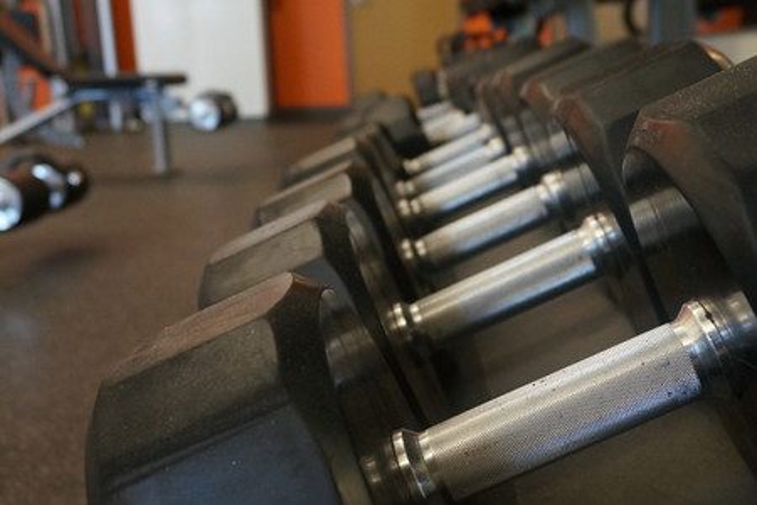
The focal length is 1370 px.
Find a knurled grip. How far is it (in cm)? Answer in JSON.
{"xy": [559, 413], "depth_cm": 52.5}
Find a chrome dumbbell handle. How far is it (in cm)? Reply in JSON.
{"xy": [512, 285], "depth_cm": 68.6}
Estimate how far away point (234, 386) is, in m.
0.476
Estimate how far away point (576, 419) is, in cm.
52.5
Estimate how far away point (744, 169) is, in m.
0.445
